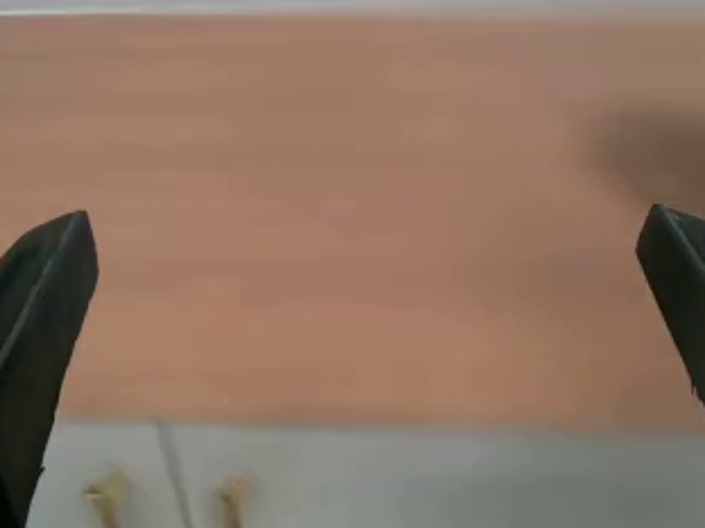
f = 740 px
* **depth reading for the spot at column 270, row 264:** 48 cm
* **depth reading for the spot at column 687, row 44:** 74 cm
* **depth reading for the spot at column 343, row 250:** 49 cm
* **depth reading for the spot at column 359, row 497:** 45 cm
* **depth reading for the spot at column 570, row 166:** 57 cm
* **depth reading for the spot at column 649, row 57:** 72 cm
